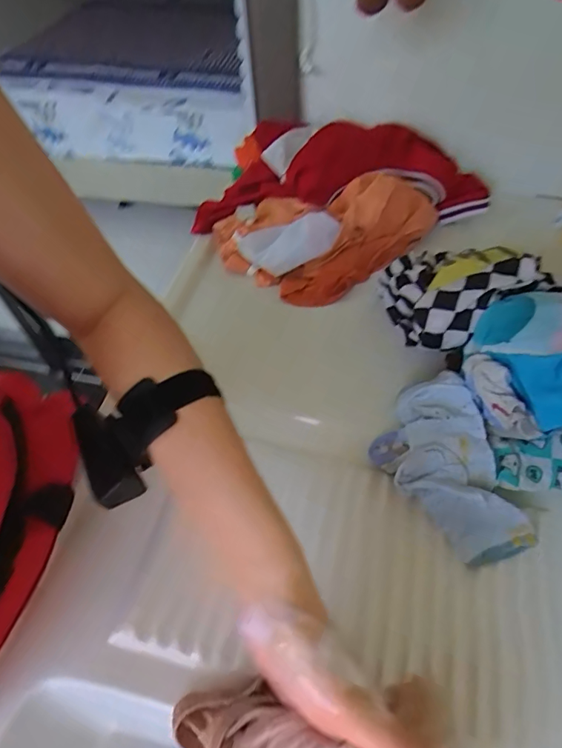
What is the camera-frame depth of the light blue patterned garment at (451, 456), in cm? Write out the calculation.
Edge pixels: (405, 390), (492, 563)
Actual span across the line of sight ≈ 17.1 cm
Span in pixels = √((492 − 405)² + (563 − 390)²) = 194 px
Focal length ≈ 480 px
Depth = focal length × actual span ÷ span in pixels = 480 × 17.1 ÷ 194 = 42.3 cm
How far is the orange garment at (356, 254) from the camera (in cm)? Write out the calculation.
Edge pixels: (225, 268), (437, 215)
Actual span across the line of sight ≈ 29.7 cm
Span in pixels = √((437 − 225)² + (268 − 215)²) = 219 px
Depth = focal length × actual span ÷ span in pixels = 480 × 29.7 ÷ 219 = 65.1 cm
